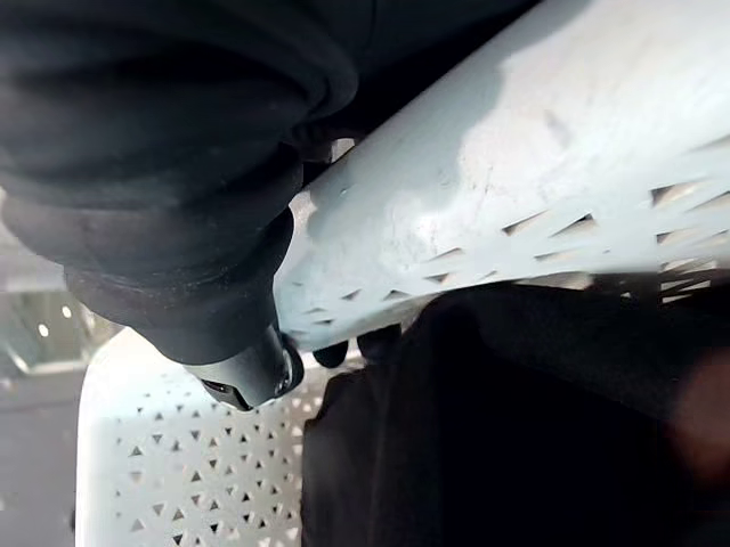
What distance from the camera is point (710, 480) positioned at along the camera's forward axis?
0.236 feet

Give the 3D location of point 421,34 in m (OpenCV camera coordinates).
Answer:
(0.012, -0.045, 0.061)

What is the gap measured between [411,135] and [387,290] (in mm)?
36

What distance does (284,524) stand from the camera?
7.90 inches

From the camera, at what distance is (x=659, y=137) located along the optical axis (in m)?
0.051

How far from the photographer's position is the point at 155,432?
7.08 inches

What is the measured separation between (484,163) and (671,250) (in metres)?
0.063

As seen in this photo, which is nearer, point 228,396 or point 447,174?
point 447,174

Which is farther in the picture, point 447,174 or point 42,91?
point 447,174

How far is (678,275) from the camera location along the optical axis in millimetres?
106

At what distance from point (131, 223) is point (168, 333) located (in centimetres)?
2.6

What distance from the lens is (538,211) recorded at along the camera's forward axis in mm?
65

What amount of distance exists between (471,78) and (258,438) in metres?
0.208

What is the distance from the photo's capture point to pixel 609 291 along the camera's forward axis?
0.113 m

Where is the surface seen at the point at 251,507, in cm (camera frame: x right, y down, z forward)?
(-5.8, 12.5, 19.4)

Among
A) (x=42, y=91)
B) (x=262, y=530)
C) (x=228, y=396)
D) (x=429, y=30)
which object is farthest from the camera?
(x=262, y=530)

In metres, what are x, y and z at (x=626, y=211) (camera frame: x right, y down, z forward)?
(0.053, -0.015, 0.067)

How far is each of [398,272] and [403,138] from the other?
0.029 metres

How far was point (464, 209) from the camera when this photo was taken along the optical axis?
67 millimetres

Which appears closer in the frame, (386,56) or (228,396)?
(386,56)

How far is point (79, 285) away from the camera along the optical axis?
60 mm

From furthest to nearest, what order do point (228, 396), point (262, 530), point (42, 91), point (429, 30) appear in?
point (262, 530) > point (228, 396) > point (429, 30) > point (42, 91)

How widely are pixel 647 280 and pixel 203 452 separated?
8.45 inches
